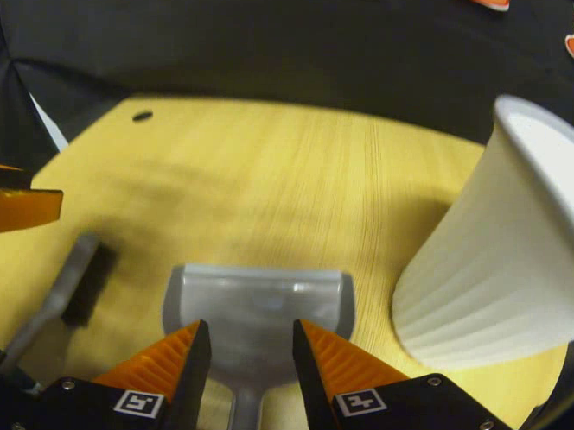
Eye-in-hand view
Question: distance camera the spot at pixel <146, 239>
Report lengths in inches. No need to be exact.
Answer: about 14 inches

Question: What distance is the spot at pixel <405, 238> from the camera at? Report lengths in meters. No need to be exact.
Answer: about 0.39 meters

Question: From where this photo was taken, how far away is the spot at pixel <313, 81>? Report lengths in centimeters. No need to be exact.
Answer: about 48 centimeters

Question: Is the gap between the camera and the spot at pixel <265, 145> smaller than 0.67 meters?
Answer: yes

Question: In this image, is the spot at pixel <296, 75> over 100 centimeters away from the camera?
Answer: no

